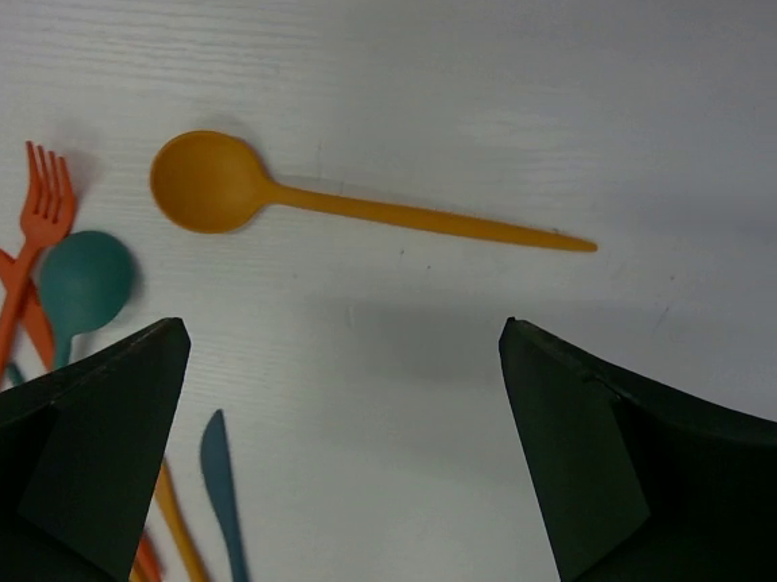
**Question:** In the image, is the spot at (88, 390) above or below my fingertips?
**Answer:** below

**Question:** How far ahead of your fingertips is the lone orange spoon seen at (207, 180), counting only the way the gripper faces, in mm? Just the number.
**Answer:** 81

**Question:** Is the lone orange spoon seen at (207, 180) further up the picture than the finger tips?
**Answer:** yes

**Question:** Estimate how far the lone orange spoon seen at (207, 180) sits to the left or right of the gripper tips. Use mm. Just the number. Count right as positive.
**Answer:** -54

